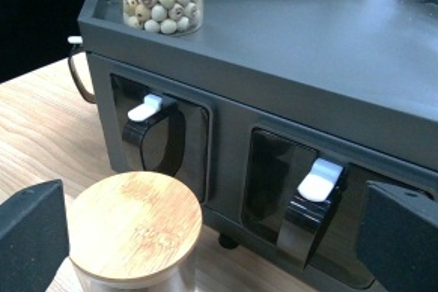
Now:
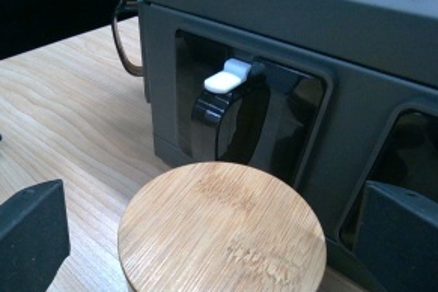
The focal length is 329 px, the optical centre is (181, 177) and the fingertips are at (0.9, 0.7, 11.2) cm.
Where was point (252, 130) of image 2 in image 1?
[172, 146]
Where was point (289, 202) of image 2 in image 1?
[183, 196]
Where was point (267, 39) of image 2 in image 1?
[169, 80]
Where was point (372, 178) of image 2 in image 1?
[251, 176]
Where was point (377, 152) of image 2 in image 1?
[247, 158]
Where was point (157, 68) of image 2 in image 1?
[102, 101]
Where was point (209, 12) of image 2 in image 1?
[131, 60]
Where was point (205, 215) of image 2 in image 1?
[124, 208]
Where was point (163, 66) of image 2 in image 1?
[105, 100]
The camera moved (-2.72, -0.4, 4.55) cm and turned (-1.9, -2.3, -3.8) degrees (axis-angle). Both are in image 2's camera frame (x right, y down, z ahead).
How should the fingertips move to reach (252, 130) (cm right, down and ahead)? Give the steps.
Same point in image 1: (172, 146)
Lens distortion: small
Without the rotation = (172, 146) rotated by (1.9, 2.3, 3.8) degrees = (188, 135)
Disparity in x = 188 - 252 = -64 px
Pixels from centre = 188 - 181 = 7 px
Depth = (focal length × move right - pixels from centre × move ahead) / disparity = (329 × (-2.72) - 7 × 4.55) / (-64) = (-894.88 - 31.85) / (-64) = -926.73 / (-64) = 14.5 cm
Right of the camera = (x - centre x) × depth / focal length = (252 - 181) × 14.5 / 329 = 3.1 cm
Down from the camera = (y - centre y) × depth / focal length = (130 - 177) × 14.5 / 329 = -2.1 cm
Offset = (right, down, depth) - fingertips = (3.1, -2.1, 14.5) - (0.9, 0.7, 11.2) = (2.2, -2.8, 3.3) cm
Between the fingers? no
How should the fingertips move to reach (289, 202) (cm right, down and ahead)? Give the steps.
Same point in image 1: (183, 196)
Lens distortion: small
Without the rotation = (183, 196) rotated by (1.9, 2.3, 3.8) degrees = (195, 186)
Disparity in x = 195 - 289 = -94 px
Pixels from centre = 195 - 181 = 14 px
Depth = (focal length × move right - pixels from centre × move ahead) / disparity = (329 × (-2.72) - 14 × 4.55) / (-94) = (-894.88 - 63.7) / (-94) = -958.58 / (-94) = 10.2 cm
Right of the camera = (x - centre x) × depth / focal length = (289 - 181) × 10.2 / 329 = 3.3 cm
Down from the camera = (y - centre y) × depth / focal length = (202 - 177) × 10.2 / 329 = 0.8 cm
Offset = (right, down, depth) - fingertips = (3.3, 0.8, 10.2) - (0.9, 0.7, 11.2) = (2.4, 0.1, -1.0) cm
Between the fingers? maybe
